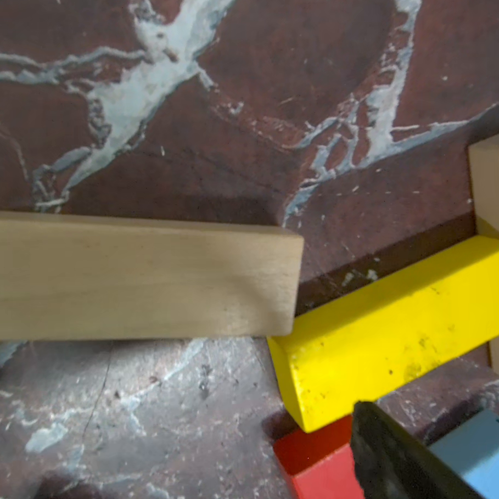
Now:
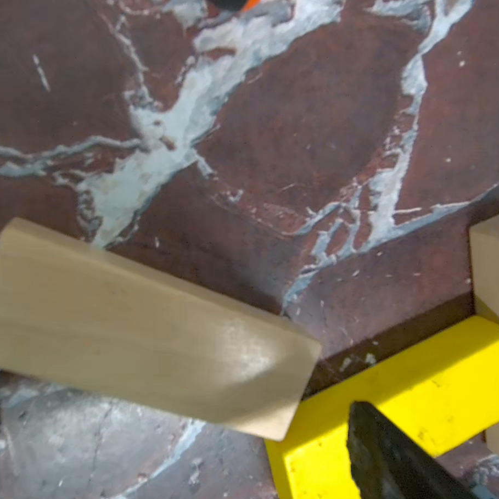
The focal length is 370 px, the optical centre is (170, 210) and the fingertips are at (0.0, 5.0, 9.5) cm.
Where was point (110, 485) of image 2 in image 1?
[124, 386]
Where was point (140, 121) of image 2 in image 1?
[144, 33]
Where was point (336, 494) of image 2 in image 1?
[339, 394]
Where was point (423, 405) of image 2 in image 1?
[423, 312]
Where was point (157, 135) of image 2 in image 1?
[160, 47]
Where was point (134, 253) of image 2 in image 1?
[140, 161]
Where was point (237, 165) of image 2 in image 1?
[237, 78]
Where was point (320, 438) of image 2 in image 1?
[322, 338]
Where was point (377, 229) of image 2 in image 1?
[375, 145]
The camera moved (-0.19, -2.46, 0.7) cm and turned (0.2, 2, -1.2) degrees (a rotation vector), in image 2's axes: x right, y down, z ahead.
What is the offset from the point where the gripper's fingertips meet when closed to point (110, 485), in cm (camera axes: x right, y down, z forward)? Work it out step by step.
Match in image 1: (124, 386)
Lens distortion: small
Corrected for the turn = (124, 386) rotated by (-0.2, -2, 1.2) degrees = (107, 387)
Parallax in y = 387 - 485 = -98 px
Pixels from centre = 387 - 210 = 177 px
Depth = (focal length · move down - pixels from centre · move ahead) / parallax = (370 · (-2.46) - 177 · 0.7) / (-98) = (-910.2 - 123.9) / (-98) = -1034.1 / (-98) = 10.6 cm
Right of the camera ≈ -1.7 cm
Down from the camera ≈ 7.4 cm
From the fingertips = (right, down, depth) - fingertips = (-1.7, 7.4, 10.6) - (0.0, 5.0, 9.5) = (-1.7, 2.4, 1.1) cm
Between the fingers? no
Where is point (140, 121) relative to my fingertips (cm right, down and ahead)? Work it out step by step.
Match in image 1: (144, 33)
Lens distortion: small, but non-square pixels can throw off triangulation
Depth ≈ 9.7 cm
Right of the camera = (x - centre x) · depth / focal length = (140 - 170) · 9.7 / 370 = -0.8 cm
Down from the camera = (y - centre y) · depth / focal length = (121 - 210) · 9.7 / 370 = -2.3 cm
From the fingertips = (right, down, depth) - fingertips = (-0.8, -2.3, 9.7) - (0.0, 5.0, 9.5) = (-0.8, -7.3, 0.2) cm
Between the fingers? no
